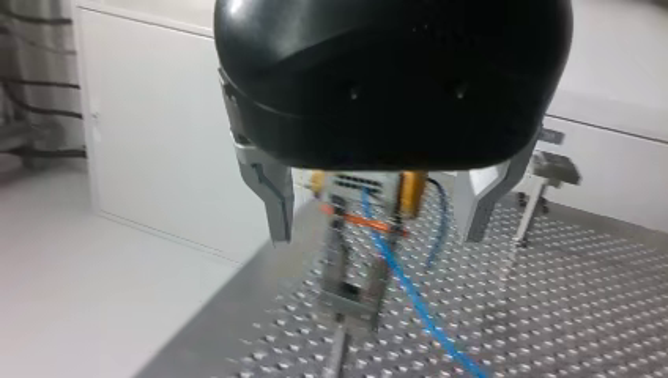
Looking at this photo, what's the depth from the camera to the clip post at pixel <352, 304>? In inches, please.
9.0

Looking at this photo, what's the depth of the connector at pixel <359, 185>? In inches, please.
9.9

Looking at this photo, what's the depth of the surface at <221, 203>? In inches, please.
59.4

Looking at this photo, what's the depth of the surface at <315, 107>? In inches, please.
3.2

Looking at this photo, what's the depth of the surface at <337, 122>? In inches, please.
3.4

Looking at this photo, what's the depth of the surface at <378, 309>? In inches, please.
9.1

